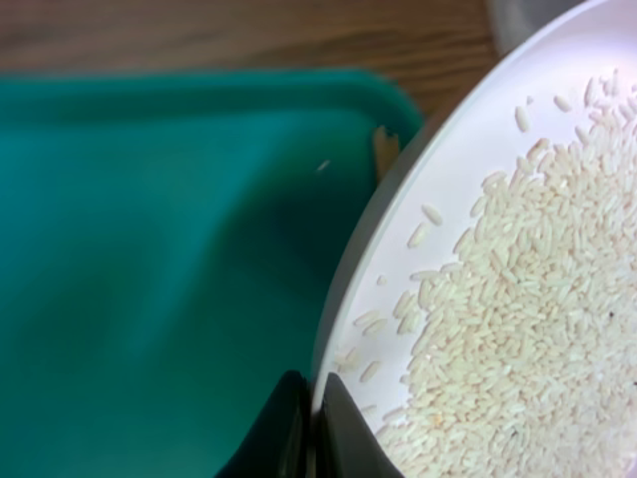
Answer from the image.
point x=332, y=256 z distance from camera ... 22.8cm.
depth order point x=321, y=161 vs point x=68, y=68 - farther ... Point x=321, y=161.
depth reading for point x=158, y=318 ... 19.1cm.
